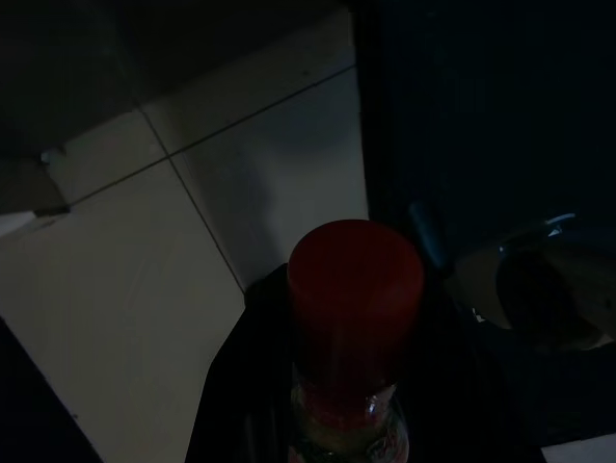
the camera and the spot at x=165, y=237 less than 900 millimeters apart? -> Yes
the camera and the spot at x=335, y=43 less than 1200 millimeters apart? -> Yes
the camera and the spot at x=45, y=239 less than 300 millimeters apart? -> No
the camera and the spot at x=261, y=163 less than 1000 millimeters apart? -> Yes
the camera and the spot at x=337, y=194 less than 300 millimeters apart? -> No
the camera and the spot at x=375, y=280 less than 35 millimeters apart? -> No
